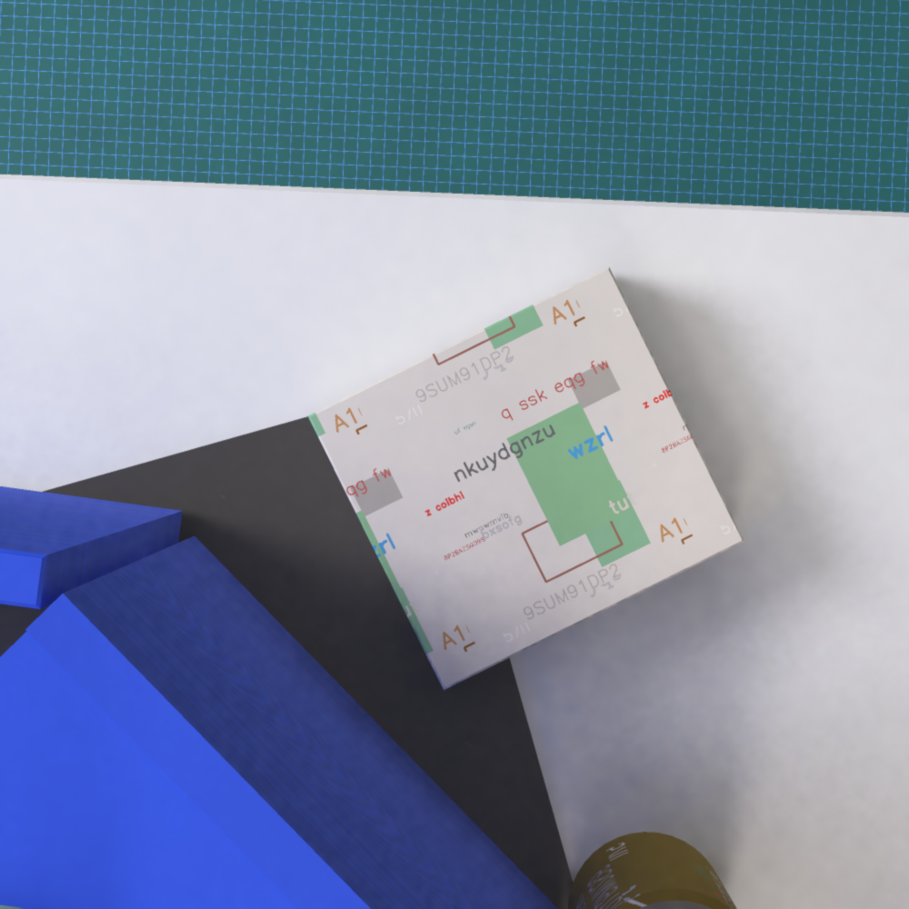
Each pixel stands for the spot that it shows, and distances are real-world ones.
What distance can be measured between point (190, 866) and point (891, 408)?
15.00 inches

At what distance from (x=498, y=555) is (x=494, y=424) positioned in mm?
48

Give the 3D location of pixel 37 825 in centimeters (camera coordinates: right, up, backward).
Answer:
(-10.6, -9.5, -53.7)

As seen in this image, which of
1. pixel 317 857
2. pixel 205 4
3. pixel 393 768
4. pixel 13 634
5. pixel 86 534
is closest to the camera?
pixel 317 857

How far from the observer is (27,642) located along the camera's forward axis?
21.12 inches

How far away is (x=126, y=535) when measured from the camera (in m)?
0.67

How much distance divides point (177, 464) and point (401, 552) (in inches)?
3.82

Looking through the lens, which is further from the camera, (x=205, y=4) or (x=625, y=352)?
(x=205, y=4)

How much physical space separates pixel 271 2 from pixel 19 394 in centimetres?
90.1

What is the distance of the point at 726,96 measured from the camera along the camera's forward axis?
5.408 feet

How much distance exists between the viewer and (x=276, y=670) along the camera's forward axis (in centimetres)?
71.4

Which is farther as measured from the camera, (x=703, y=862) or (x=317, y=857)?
(x=703, y=862)

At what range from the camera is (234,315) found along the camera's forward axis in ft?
2.65

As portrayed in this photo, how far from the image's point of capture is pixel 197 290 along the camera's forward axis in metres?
0.81

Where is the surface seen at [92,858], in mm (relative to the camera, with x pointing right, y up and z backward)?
(-93, -103, -537)

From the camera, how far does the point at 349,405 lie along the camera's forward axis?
778mm

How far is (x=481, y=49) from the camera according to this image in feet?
5.41
